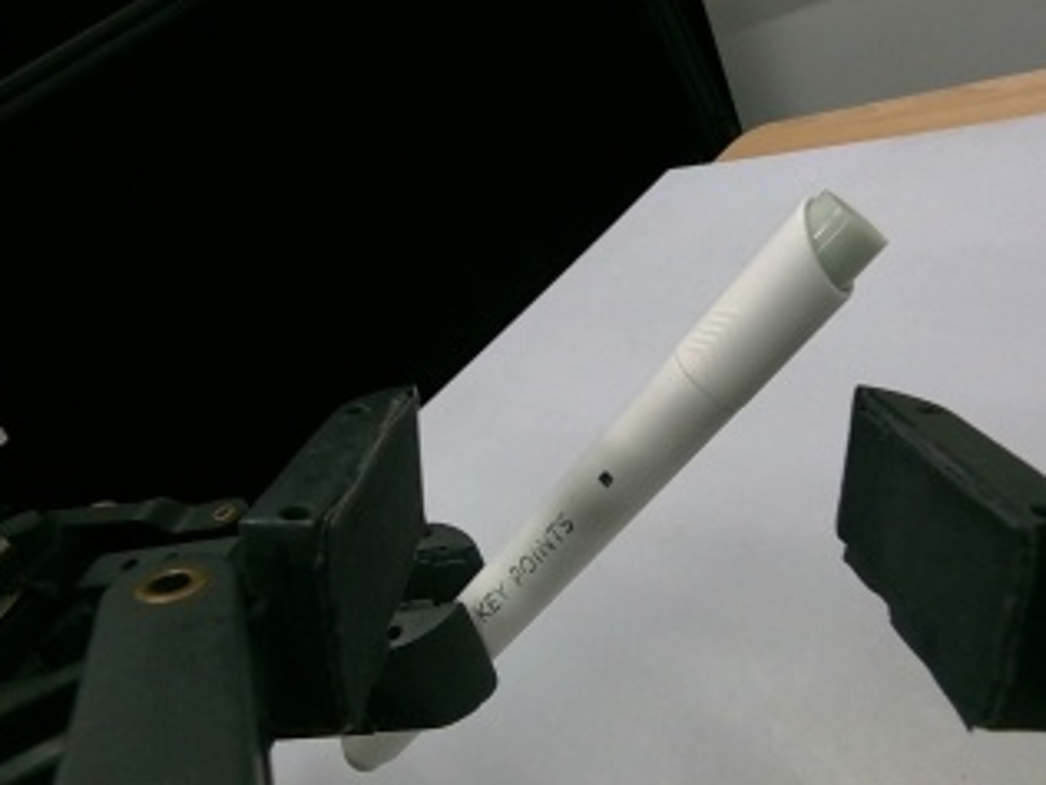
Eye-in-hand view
- In this image, is the white marker-like tube narrower than 3 centimetres? True or false?
- True
- how far away is the white marker-like tube from the camera in this shot
- 8.6 centimetres
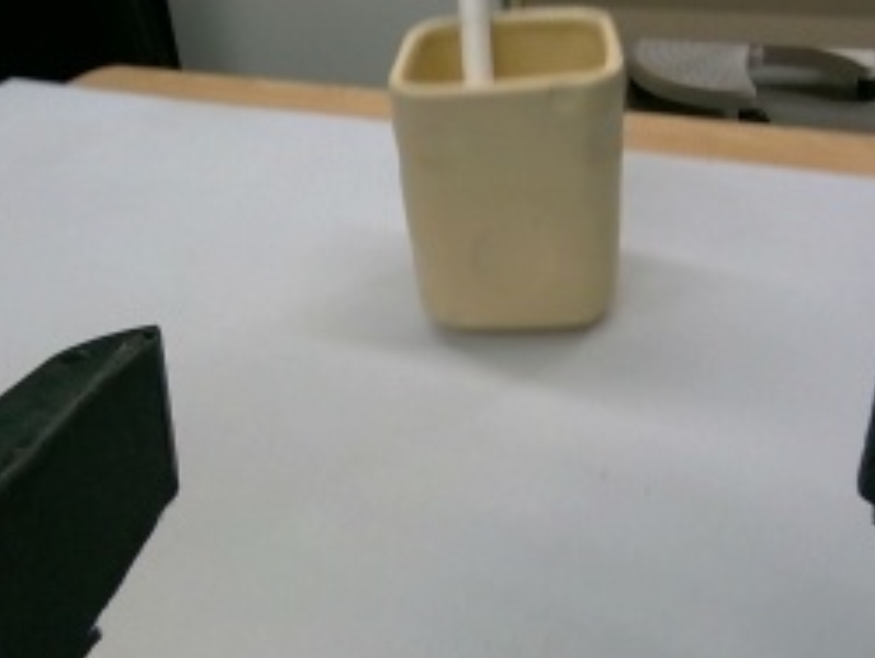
- In this image, is the cup narrower than 4 centimetres? True or false?
- False
- how far away is the cup from the camera in this shot
- 25.9 centimetres
